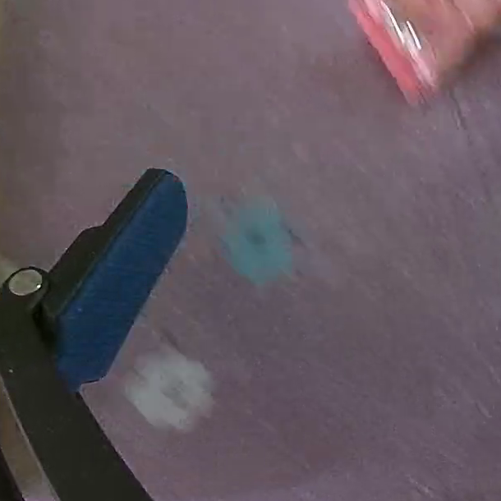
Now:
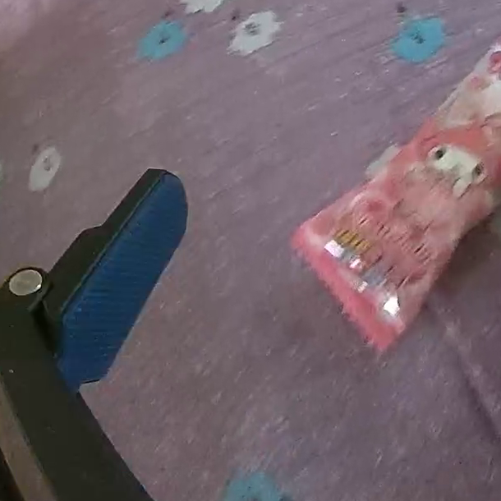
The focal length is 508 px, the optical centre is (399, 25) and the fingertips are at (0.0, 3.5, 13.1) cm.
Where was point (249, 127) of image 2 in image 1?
out of view
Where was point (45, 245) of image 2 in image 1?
[104, 2]
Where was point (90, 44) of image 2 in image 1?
out of view
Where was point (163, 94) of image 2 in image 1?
out of view
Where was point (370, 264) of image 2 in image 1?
[414, 28]
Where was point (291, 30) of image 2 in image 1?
out of view
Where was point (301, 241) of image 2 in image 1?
[360, 8]
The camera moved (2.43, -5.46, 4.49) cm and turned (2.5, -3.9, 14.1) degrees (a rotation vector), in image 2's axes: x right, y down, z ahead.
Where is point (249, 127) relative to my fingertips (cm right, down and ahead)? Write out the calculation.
Same point in image 1: out of view, so can't triangulate
Depth by eye ~ 16.1 cm
Right of the camera ~ -5.0 cm
Down from the camera ~ 3.4 cm
From the fingertips = (right, down, depth) - fingertips = (-5.0, 3.4, 16.1) - (0.0, 3.5, 13.1) = (-5.0, -0.1, 3.0) cm
Between the fingers? no
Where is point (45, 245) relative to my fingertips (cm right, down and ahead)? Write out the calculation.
Same point in image 1: (104, 2)
Lens distortion: too large to triangulate
Depth by eye ~ 13.9 cm
Right of the camera ~ -12.9 cm
Down from the camera ~ 8.1 cm
From the fingertips = (right, down, depth) - fingertips = (-12.9, 8.1, 13.9) - (0.0, 3.5, 13.1) = (-12.9, 4.6, 0.8) cm
Between the fingers? no
